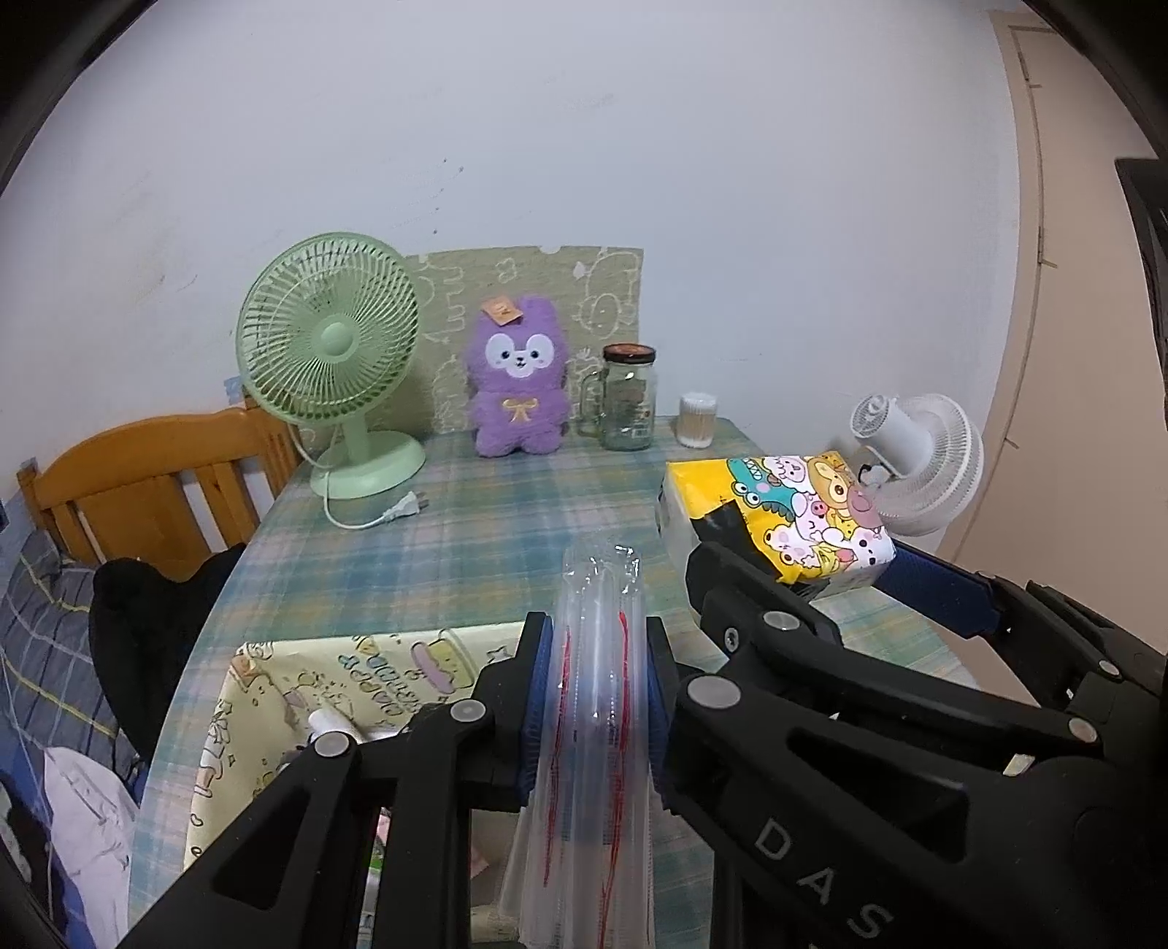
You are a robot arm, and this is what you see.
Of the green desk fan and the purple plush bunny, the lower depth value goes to the green desk fan.
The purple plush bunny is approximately 129 millimeters in width.
